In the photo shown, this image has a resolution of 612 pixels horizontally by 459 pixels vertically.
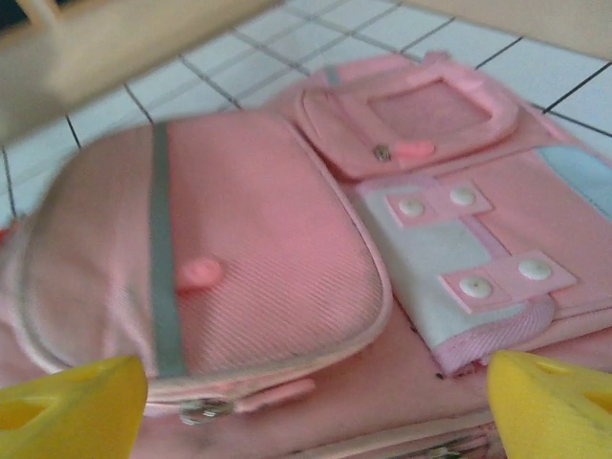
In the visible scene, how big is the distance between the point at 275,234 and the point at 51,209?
0.121 m

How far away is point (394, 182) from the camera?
230 mm

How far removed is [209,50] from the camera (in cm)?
61.5

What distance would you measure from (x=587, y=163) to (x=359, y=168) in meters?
0.138

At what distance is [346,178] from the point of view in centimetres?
24.7

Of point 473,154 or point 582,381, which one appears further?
point 473,154

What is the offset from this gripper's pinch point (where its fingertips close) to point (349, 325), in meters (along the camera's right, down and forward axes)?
(0.015, 0.002, 0.057)

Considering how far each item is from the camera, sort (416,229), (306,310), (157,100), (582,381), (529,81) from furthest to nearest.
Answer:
(157,100), (529,81), (416,229), (306,310), (582,381)

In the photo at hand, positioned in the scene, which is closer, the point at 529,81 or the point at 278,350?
the point at 278,350

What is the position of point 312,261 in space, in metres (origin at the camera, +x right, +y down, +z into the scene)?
(0.003, 0.013, 0.175)

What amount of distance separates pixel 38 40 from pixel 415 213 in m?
0.649

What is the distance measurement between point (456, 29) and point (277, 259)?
458 mm

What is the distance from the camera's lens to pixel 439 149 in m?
0.255

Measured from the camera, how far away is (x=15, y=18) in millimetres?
541

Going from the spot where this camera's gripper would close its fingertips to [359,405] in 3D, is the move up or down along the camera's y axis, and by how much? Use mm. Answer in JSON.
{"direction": "down", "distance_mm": 32}

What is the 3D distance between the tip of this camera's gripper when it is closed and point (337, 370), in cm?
6.7

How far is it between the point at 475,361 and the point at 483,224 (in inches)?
3.26

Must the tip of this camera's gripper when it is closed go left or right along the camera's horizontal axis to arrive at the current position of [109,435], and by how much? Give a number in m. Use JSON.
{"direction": "left", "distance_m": 0.042}

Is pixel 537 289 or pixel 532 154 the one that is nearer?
pixel 537 289

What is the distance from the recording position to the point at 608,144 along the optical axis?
0.314 meters

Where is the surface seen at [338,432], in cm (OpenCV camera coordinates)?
(1.2, 7.3, 13.8)

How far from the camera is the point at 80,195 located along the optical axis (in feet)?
0.687

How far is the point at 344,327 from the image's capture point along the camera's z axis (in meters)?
0.150

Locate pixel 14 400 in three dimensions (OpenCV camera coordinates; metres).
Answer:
(-0.054, 0.031, 0.070)

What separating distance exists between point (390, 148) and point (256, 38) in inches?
17.66

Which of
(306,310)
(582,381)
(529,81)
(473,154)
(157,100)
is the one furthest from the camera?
(157,100)

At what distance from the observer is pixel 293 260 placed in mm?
176
